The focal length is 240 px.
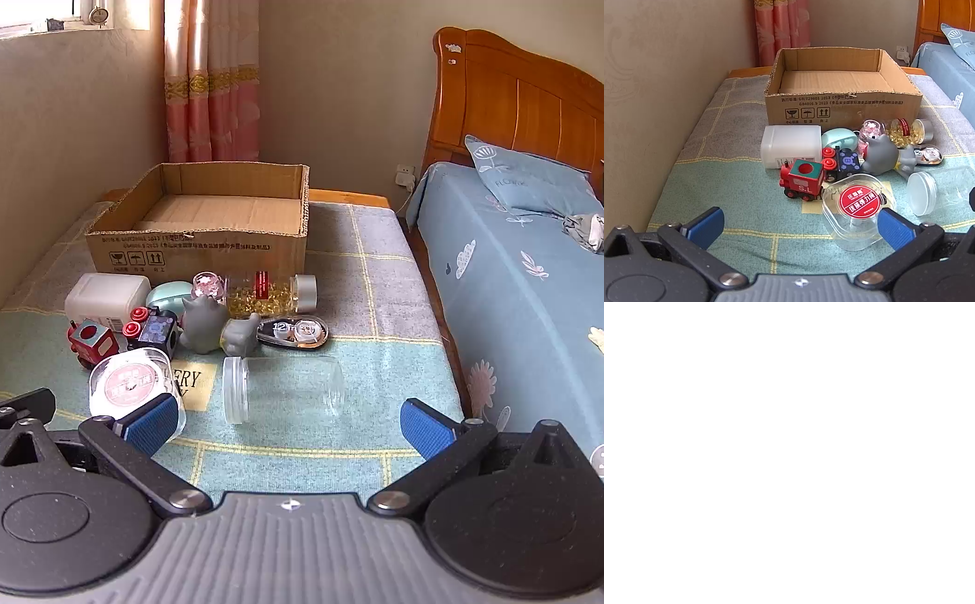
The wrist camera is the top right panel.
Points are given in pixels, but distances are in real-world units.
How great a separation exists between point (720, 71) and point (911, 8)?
4.469 feet

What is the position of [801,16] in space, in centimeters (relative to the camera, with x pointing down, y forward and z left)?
(-68.8, 107.4, -5.7)

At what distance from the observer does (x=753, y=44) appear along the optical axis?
0.889 m

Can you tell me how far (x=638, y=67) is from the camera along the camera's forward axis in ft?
0.891

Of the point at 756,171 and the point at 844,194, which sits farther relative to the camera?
the point at 756,171

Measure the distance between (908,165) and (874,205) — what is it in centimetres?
9.2

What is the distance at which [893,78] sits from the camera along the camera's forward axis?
1.504 ft

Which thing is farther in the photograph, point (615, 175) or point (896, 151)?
point (896, 151)

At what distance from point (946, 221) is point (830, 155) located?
7.23 inches

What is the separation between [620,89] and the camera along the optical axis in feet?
0.788

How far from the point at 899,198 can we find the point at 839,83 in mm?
307

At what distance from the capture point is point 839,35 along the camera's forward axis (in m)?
1.409

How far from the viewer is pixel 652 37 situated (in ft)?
0.961

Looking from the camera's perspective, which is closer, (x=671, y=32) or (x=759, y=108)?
(x=671, y=32)

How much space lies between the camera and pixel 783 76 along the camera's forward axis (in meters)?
0.541

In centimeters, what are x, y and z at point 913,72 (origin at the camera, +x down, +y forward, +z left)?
(-22.3, 57.5, -34.9)

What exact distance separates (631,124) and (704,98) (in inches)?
9.88

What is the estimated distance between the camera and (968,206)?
255 mm

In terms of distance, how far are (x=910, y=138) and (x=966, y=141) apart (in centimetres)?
14.5

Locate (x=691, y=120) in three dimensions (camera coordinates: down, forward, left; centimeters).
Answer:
(-6.0, 44.3, 19.6)

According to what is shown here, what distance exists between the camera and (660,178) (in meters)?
0.335

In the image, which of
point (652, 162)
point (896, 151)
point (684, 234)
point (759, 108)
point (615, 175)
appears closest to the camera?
point (684, 234)

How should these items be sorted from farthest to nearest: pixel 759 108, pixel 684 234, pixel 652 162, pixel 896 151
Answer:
pixel 759 108, pixel 652 162, pixel 896 151, pixel 684 234
